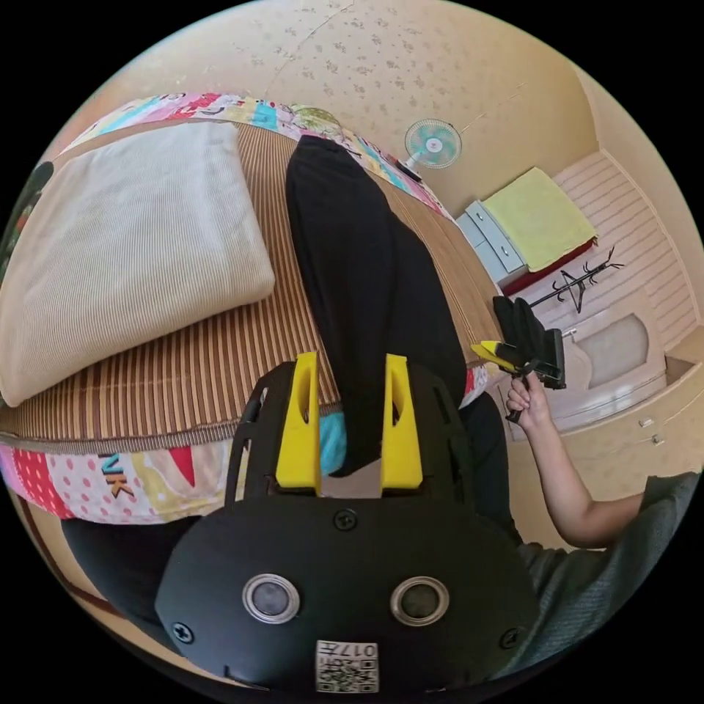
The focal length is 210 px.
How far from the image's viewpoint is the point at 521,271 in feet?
4.46

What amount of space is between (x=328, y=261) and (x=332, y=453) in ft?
0.76

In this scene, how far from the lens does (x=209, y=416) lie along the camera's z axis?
0.14 meters

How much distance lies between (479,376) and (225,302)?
0.53 metres

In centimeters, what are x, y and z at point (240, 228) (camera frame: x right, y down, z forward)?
(-10.4, -11.8, 14.7)

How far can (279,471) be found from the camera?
6.2 centimetres

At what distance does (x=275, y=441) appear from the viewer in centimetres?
7.2

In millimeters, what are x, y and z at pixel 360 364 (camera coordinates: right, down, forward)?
(5, 5, 233)

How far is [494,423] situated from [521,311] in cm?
51.7

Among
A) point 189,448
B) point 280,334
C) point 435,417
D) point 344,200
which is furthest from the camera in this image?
point 344,200

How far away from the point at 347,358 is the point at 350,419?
0.213ft

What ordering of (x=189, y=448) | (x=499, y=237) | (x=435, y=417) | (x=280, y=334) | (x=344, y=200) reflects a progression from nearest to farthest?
(x=435, y=417), (x=189, y=448), (x=280, y=334), (x=344, y=200), (x=499, y=237)

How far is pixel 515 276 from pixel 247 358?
2116 mm

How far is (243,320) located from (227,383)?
0.06 meters

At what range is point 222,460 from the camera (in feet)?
0.45

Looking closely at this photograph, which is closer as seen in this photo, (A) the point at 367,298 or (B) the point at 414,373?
(B) the point at 414,373

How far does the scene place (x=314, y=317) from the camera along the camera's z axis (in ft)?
0.75

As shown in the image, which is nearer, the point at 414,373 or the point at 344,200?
the point at 414,373

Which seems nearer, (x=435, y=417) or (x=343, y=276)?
(x=435, y=417)

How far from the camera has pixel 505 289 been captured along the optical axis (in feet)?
5.23

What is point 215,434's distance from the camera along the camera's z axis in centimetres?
13.5

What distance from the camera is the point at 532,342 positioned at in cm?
60.5

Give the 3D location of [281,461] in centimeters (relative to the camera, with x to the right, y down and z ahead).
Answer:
(-2.6, 3.6, 6.5)
